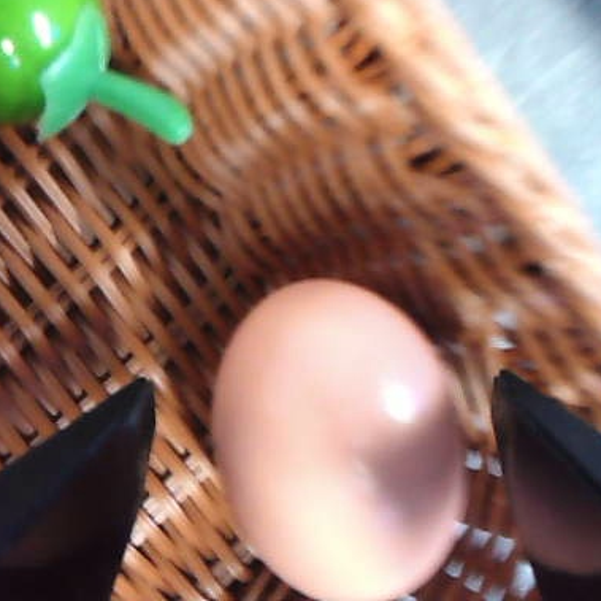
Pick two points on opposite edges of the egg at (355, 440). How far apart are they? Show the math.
Physical size ≈ 4.4 cm
Edge pixels: (213, 440), (467, 440)
Apparent size = 467 - 213 = 254 px
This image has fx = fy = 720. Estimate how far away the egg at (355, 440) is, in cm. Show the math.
Depth = focal length * physical size / apparent size = 720 * 4.4 / 254 = 12.5 cm
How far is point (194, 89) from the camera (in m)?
0.129
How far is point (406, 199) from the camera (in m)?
0.120
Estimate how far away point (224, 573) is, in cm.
14.5
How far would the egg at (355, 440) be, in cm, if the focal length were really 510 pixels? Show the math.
Depth = focal length * physical size / apparent size = 510 * 4.4 / 254 = 8.8 cm
